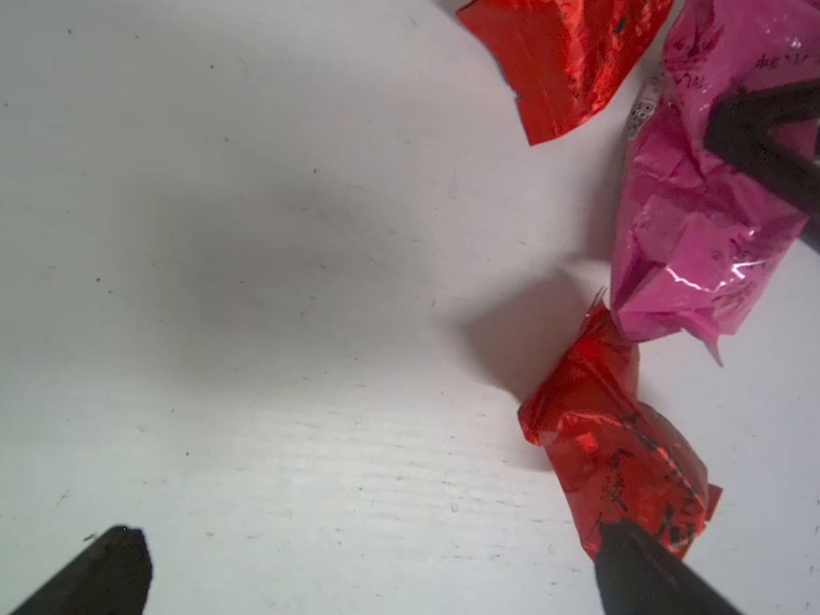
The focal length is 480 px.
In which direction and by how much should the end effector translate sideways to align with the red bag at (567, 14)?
Right 55 mm
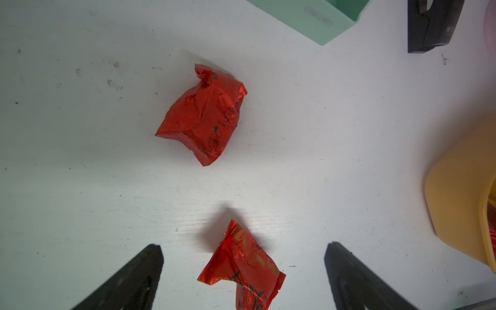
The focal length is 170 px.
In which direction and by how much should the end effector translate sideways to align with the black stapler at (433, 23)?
Right 229 mm
